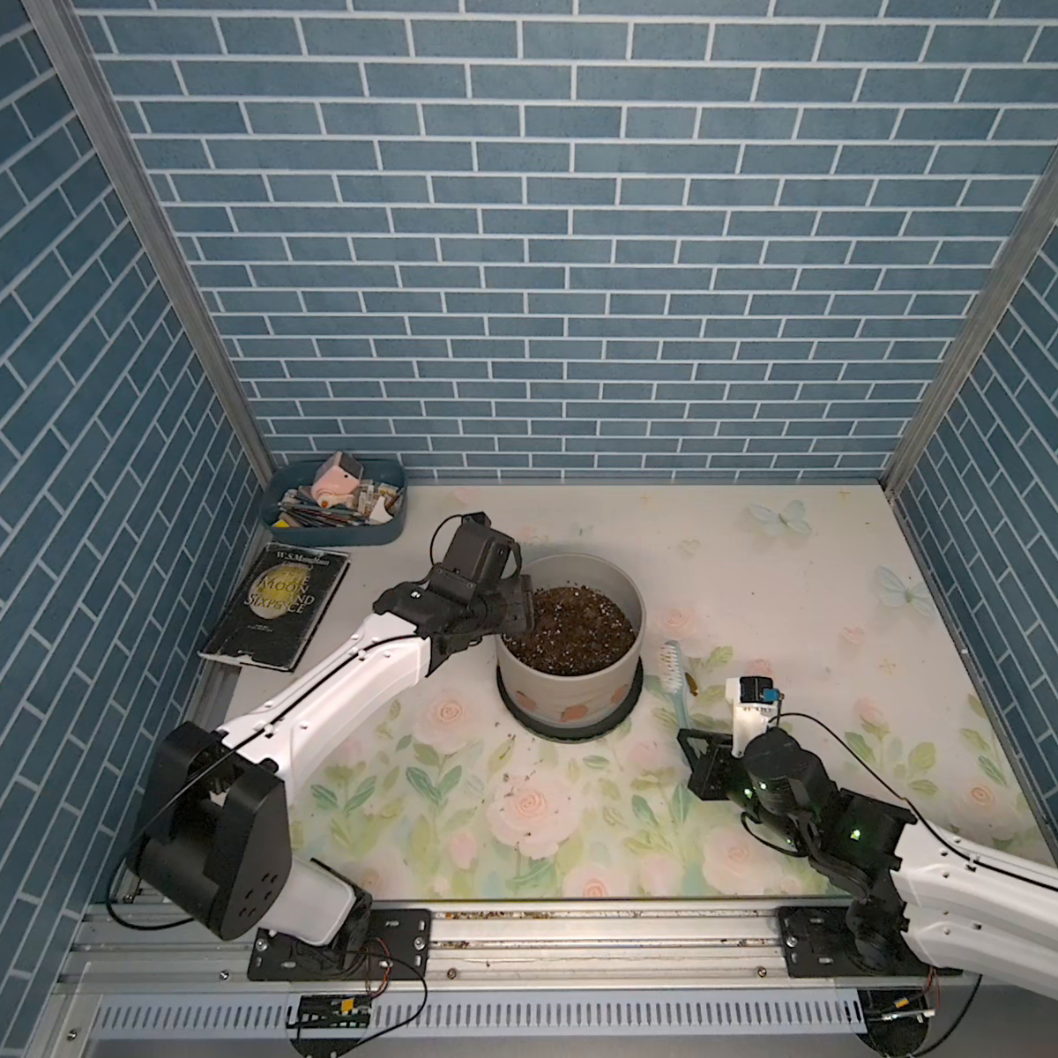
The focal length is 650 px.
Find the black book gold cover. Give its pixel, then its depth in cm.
(273, 616), 101.9 cm
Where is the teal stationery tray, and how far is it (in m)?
(310, 504), 1.150 m
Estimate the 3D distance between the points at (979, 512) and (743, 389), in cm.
41.9
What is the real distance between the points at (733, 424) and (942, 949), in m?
0.815
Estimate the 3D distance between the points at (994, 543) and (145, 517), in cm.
123.5
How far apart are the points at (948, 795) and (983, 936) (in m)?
0.322
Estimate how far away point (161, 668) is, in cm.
92.7
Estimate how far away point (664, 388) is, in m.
1.100
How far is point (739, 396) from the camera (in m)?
1.120
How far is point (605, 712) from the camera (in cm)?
87.7
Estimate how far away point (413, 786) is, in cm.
87.1
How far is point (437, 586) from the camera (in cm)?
65.9
